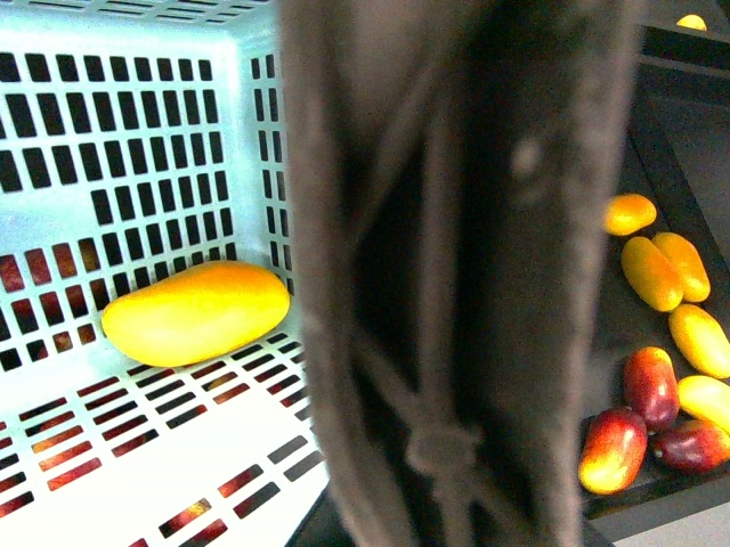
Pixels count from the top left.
the spot at pixel (108, 27) distance from lens - 24.9 cm.
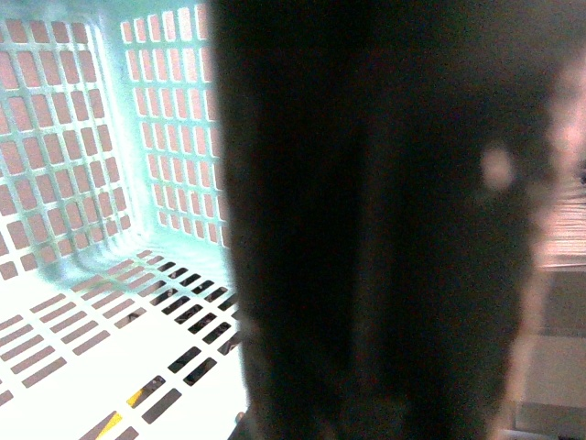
the spot at pixel (52, 211) distance from lens - 27.2 cm.
